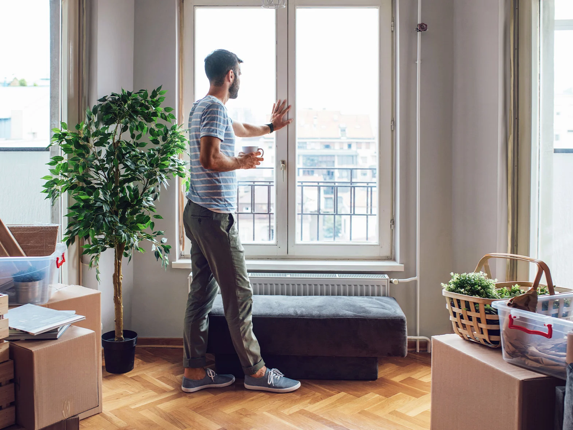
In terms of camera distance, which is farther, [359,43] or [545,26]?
[359,43]

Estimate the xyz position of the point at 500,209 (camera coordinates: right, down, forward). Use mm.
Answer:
(1058, -27, 2538)

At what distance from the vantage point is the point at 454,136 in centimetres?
303

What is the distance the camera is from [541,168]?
234 cm

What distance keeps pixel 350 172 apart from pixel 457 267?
2.81ft

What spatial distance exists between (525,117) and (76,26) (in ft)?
7.73

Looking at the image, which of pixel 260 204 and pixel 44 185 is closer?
pixel 44 185

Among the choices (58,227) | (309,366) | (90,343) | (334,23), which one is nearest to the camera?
(90,343)

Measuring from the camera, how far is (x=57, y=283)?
2.18m

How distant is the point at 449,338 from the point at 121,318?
5.47 feet

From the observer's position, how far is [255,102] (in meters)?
3.15

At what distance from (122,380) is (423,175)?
2.05 m

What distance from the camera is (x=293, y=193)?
124 inches

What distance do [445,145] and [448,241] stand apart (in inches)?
22.8

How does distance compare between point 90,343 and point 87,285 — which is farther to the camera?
point 87,285

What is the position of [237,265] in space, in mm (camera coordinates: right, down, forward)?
(-225, 229, 2234)

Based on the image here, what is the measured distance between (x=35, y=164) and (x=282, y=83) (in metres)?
1.53

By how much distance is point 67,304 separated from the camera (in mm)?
2009

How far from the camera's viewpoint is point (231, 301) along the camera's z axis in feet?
7.40

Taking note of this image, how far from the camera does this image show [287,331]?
247 centimetres

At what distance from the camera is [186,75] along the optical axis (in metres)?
3.12

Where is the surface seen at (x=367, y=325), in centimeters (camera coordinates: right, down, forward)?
(40, 54, 248)

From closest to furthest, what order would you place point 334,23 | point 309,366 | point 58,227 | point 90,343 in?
point 90,343 < point 58,227 < point 309,366 < point 334,23
